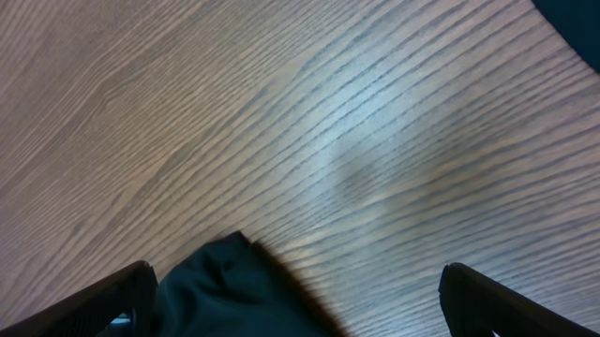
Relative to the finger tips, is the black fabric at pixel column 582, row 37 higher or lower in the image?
higher
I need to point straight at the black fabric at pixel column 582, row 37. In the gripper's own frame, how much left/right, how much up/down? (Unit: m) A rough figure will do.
0.17 m to the right and 0.07 m up
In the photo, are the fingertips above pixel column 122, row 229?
no
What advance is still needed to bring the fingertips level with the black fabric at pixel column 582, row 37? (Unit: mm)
125 mm
